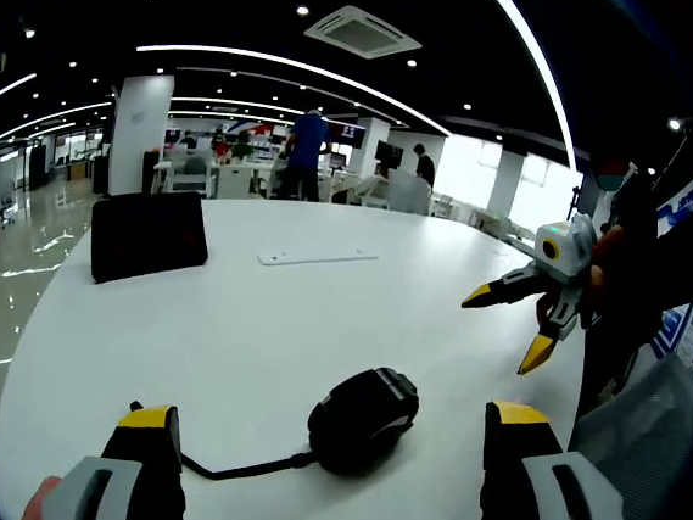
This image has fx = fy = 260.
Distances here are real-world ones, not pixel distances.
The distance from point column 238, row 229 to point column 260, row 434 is 56 centimeters.
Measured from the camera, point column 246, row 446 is 17 centimeters away.
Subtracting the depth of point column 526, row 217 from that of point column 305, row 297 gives -405 centimeters.
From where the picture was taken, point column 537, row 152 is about 409 centimeters away.
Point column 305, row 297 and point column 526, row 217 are 566 centimeters apart.
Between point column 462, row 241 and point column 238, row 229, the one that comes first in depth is point column 238, row 229.
